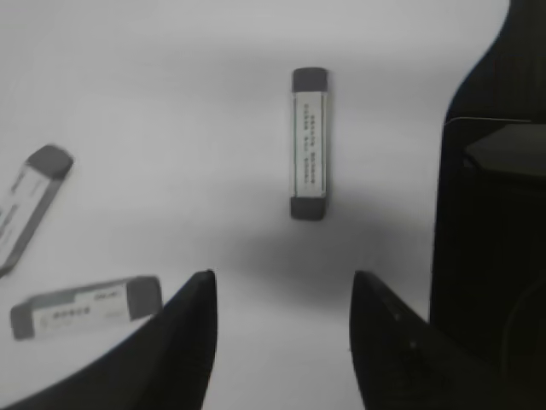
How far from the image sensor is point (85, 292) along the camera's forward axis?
192mm

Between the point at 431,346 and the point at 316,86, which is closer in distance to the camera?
the point at 431,346

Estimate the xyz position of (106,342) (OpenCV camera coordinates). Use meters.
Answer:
(-0.076, 0.070, 0.194)

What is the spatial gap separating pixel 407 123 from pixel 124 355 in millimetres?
148

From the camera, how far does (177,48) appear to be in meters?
0.191

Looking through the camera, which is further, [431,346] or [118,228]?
[118,228]

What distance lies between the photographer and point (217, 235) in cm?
19.0

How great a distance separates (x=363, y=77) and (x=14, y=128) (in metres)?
0.162

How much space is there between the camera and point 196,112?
0.626 feet

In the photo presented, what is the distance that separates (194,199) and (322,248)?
0.062m

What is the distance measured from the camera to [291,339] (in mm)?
186

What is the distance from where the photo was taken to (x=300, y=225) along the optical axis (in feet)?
0.612

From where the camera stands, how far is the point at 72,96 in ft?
0.643

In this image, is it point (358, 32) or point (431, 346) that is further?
point (358, 32)

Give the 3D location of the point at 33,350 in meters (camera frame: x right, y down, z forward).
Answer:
(-0.111, 0.075, 0.196)

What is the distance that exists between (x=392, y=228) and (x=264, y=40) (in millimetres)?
101

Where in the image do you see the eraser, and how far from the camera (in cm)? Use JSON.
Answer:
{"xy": [309, 144], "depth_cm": 18.3}

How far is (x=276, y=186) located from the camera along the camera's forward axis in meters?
0.187
